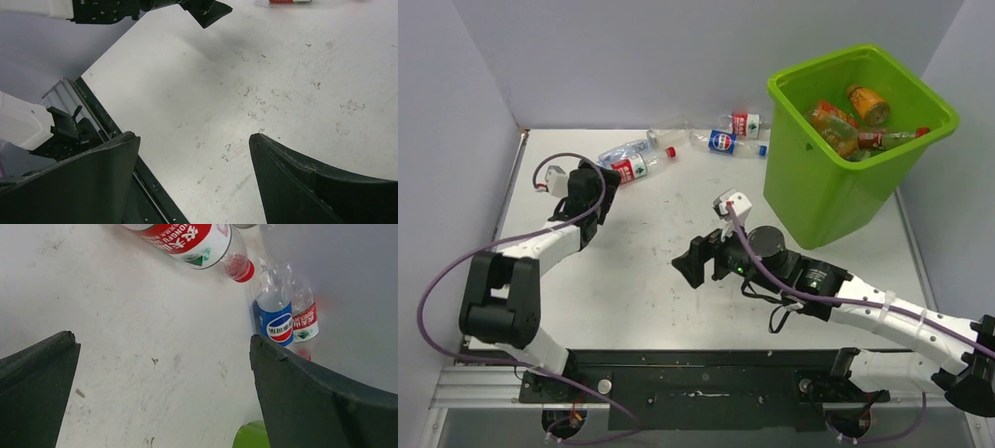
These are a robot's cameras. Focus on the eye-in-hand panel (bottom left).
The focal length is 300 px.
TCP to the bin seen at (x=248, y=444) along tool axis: 4.9 cm
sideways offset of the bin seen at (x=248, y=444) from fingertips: Right: 13.2 cm
